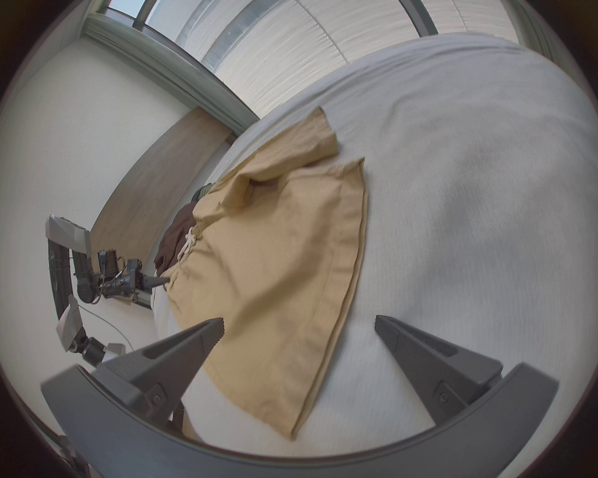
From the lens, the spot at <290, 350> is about 10.6 cm away.
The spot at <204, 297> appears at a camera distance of 23.3 cm.
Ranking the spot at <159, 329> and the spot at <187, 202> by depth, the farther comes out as the spot at <187, 202>.
